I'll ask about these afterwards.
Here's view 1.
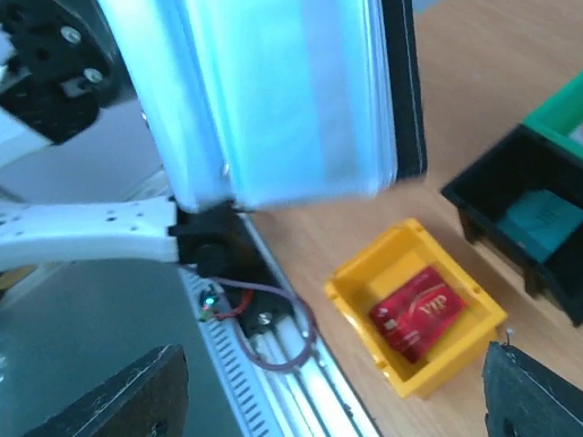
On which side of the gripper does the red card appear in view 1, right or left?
Right
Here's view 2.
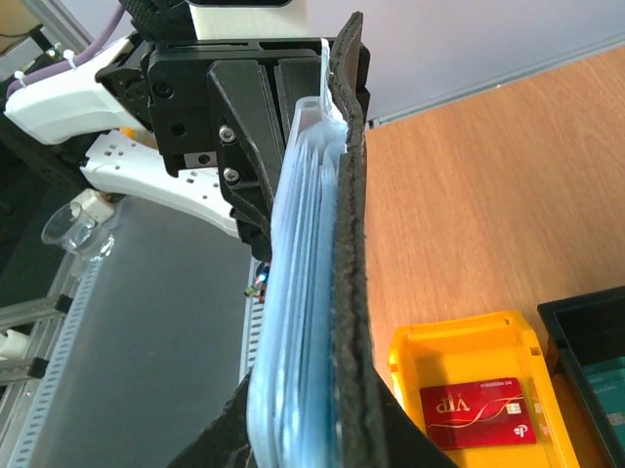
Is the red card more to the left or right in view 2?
Right
